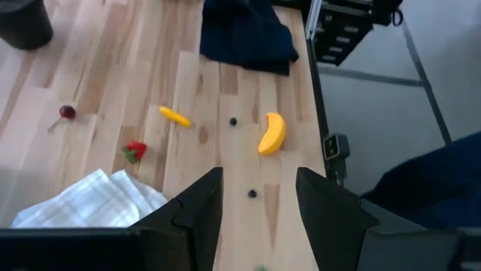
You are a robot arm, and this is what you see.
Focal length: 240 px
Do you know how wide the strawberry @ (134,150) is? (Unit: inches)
1.5 in
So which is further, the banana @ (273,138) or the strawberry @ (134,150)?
The banana
